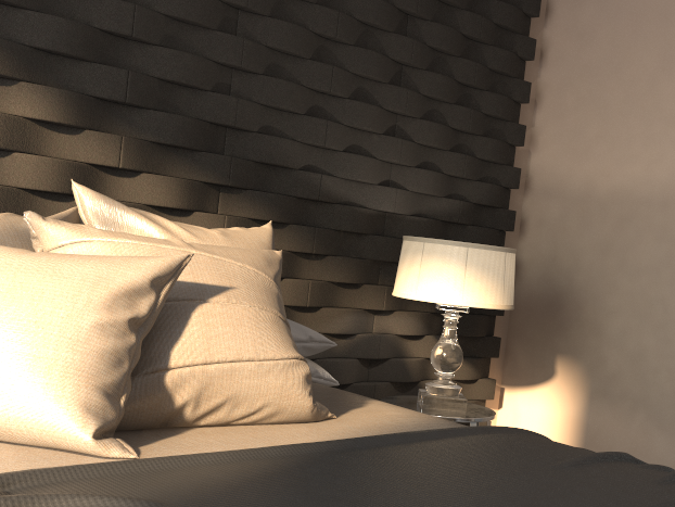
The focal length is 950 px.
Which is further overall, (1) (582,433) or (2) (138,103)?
(1) (582,433)

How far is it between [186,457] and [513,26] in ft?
10.2

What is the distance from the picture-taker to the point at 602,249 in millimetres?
4216

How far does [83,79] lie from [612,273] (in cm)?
236

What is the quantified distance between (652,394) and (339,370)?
137 cm

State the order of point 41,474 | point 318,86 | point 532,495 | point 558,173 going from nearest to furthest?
point 41,474, point 532,495, point 318,86, point 558,173

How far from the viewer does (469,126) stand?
4.14m

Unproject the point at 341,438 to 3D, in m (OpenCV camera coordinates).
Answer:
(0.01, 0.41, 2.13)

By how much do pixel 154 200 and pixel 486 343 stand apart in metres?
1.83

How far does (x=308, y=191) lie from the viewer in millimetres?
3580

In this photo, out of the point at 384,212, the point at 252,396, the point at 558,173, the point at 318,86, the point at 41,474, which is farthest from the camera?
the point at 558,173

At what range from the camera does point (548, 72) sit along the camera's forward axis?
4531mm

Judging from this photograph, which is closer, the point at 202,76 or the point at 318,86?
the point at 202,76

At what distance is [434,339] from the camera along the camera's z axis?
13.5ft

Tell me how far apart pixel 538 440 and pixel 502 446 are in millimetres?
207

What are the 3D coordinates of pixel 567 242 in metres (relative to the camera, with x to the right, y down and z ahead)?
(1.07, -0.05, 4.37)

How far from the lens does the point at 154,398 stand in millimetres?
2002

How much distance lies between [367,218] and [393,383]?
0.72 metres

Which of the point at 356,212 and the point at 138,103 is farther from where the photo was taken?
the point at 356,212

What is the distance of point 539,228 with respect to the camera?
14.7 feet

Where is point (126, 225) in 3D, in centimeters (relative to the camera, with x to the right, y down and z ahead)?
(-52, -7, 252)

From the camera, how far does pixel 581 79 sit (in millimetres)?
4386

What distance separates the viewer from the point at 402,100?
3.86 meters
